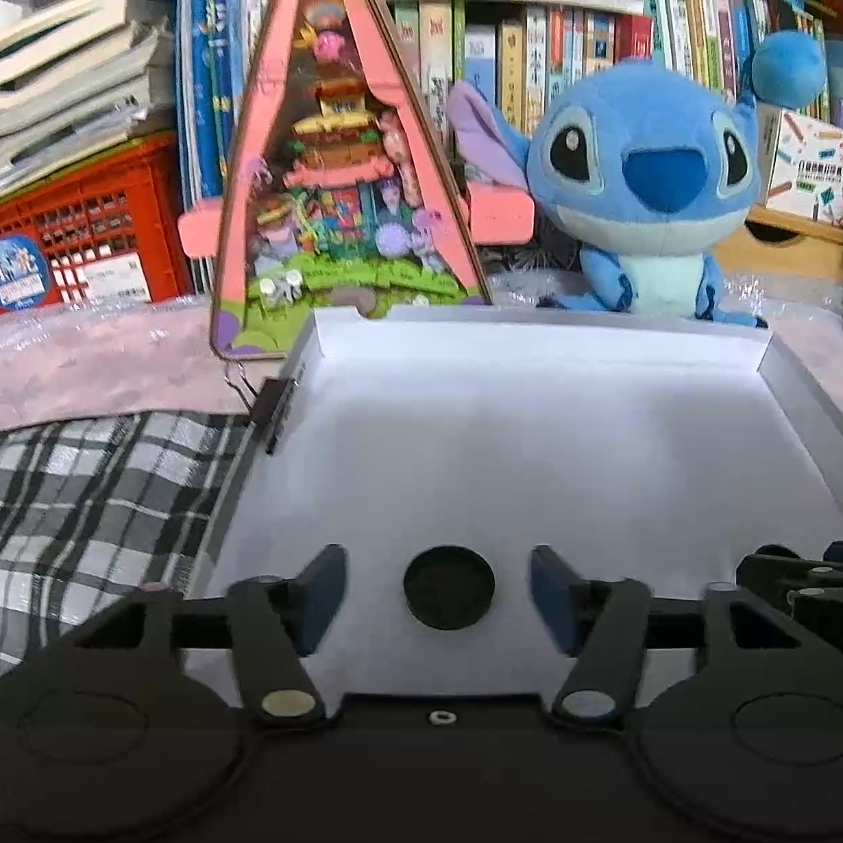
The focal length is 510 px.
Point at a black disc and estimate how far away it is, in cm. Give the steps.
Position in the image: (449, 588)
Edge pixels: (404, 595), (495, 580)
Span in the image = sqrt((495 - 404)^2 + (595 - 580)^2) = 92 px
True span ≈ 3.4 cm
Depth = focal length * true span / span in the image = 510 * 3.4 / 92 = 18.8 cm
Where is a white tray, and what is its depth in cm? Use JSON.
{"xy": [582, 438], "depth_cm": 24.6}
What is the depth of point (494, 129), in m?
0.282
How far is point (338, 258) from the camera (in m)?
0.286
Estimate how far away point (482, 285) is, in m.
0.287
